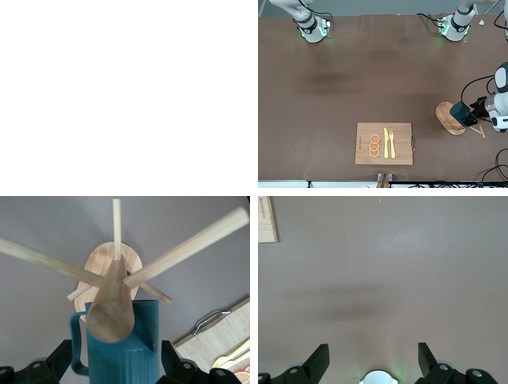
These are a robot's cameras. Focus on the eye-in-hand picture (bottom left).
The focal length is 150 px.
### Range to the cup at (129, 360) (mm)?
About 119 mm from the camera.

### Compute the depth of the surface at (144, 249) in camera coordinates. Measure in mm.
Roughly 346 mm.

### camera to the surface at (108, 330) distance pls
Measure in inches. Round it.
It's 3 in away.

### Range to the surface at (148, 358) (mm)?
Roughly 125 mm from the viewpoint.

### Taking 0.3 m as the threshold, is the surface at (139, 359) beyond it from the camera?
No.

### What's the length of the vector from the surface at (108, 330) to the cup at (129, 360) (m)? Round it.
It comes to 0.06 m.

